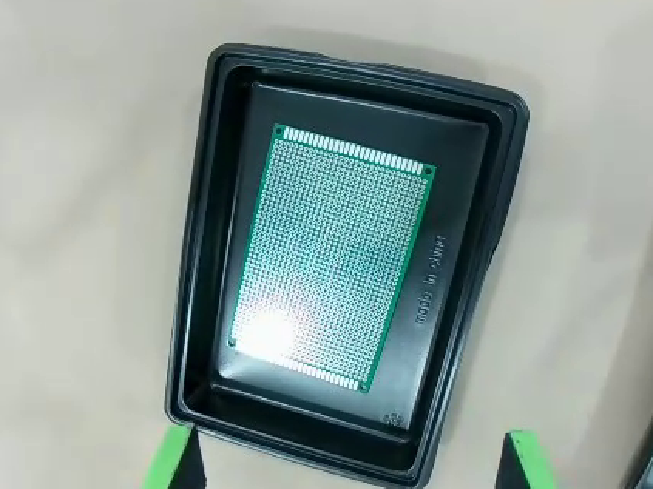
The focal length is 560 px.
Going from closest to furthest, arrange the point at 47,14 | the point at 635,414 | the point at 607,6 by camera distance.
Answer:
the point at 607,6 → the point at 635,414 → the point at 47,14

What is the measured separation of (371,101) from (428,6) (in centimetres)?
5.3

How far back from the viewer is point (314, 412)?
28.3 cm

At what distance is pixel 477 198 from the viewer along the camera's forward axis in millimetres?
242

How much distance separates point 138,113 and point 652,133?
0.258m

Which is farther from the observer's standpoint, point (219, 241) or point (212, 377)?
point (212, 377)

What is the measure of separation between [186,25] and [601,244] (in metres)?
0.233

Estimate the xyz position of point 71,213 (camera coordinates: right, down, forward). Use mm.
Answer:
(-149, -20, 300)

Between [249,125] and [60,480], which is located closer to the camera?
[249,125]

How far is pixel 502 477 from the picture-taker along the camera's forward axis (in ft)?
0.415

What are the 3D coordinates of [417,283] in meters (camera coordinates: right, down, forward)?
(0.043, 0.018, 0.259)

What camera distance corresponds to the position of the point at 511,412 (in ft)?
0.854

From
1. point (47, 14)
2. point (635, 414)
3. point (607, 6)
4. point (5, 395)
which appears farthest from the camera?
point (5, 395)

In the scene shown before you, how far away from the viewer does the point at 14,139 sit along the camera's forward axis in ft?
0.991

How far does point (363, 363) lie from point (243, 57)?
0.158m

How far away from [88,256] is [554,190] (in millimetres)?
254

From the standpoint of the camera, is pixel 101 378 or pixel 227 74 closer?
pixel 227 74

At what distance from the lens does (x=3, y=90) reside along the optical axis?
0.299 metres

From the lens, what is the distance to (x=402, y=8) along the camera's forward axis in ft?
0.790

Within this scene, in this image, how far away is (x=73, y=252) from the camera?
304 millimetres

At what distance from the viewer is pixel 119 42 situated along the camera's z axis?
0.276 meters

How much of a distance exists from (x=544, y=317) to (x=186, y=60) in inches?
8.66

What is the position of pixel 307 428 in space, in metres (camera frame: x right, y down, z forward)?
(-0.010, 0.095, 0.275)
